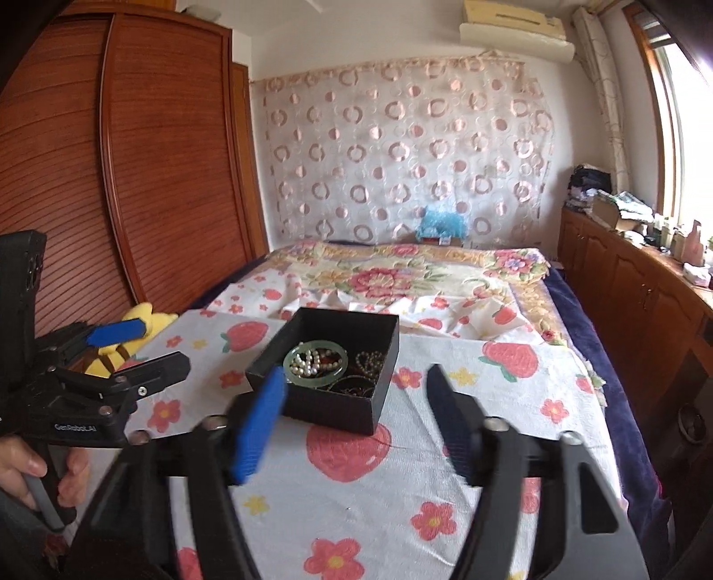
depth to the spot at pixel (408, 261)	1.30 metres
depth to the spot at pixel (289, 413)	0.26 metres
depth to the spot at pixel (341, 232)	2.21 metres
depth to the spot at pixel (523, 139)	1.43 metres
depth to the spot at pixel (227, 242)	1.22 metres
depth to the spot at pixel (345, 230)	2.19 metres
viewer distance to the spot at pixel (273, 164)	2.05 metres
